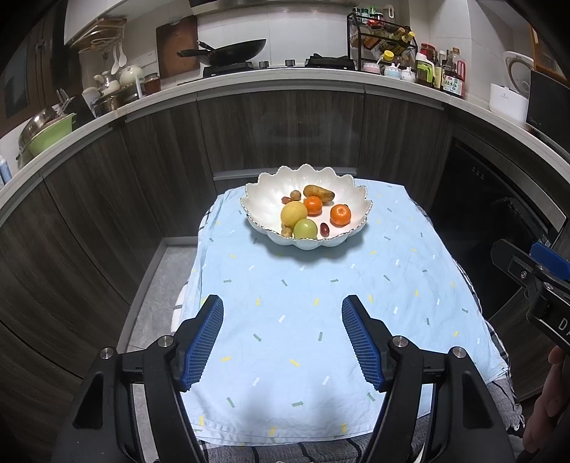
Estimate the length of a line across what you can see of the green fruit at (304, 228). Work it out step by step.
True span ≈ 4.7 cm
Edge pixels: (293, 228), (317, 228)
Span in the image = 317 - 293 = 24 px
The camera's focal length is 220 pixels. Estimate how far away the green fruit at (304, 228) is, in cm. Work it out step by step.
Distance from the camera = focal length · true span / span in the image = 220 · 4.7 / 24 = 43.1 cm
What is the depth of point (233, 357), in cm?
28.5
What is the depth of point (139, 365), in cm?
6.2
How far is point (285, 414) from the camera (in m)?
0.22
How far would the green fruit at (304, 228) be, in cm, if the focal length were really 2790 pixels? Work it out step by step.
Distance from the camera = focal length · true span / span in the image = 2790 · 4.7 / 24 = 546.4 cm
